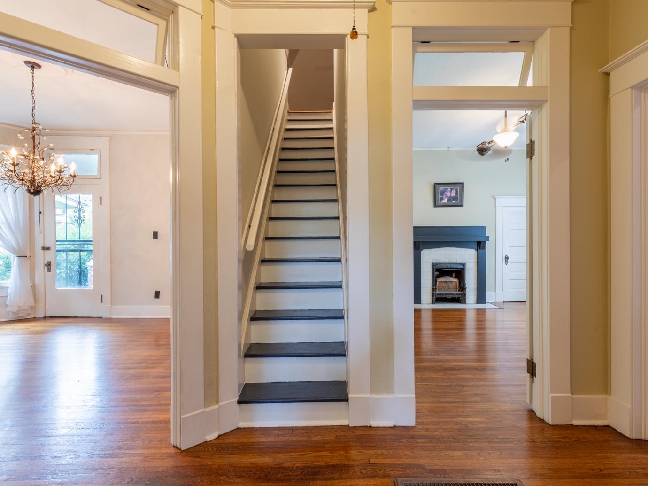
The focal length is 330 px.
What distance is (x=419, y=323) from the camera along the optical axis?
453cm

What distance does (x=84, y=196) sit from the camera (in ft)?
16.1

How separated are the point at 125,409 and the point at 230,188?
1.63 meters

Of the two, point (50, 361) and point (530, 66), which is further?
point (50, 361)

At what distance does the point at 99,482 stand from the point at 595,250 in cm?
287

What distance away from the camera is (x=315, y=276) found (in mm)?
2719

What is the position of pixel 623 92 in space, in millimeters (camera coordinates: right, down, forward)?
(1676, -841, 1846)

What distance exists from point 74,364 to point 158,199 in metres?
2.60

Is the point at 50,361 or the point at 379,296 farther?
the point at 50,361

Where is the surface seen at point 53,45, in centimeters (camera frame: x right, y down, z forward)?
(-113, -83, 140)

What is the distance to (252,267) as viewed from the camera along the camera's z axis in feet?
8.43

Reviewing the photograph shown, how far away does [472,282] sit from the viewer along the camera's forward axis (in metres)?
5.94

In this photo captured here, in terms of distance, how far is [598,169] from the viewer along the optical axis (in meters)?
1.96

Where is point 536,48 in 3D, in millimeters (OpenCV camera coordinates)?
(1304, -1192, 2026)

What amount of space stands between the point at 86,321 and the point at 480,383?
5.02m

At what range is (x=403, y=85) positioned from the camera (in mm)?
1913

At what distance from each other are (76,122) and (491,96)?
206 inches

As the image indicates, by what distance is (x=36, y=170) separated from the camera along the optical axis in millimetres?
3626

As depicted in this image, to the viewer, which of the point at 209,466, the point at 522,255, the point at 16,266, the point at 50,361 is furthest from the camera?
the point at 522,255

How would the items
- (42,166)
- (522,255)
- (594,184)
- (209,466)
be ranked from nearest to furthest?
(209,466), (594,184), (42,166), (522,255)

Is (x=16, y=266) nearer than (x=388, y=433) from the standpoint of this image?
No

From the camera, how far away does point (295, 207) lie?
3.27 metres

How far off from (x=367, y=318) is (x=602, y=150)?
5.62ft
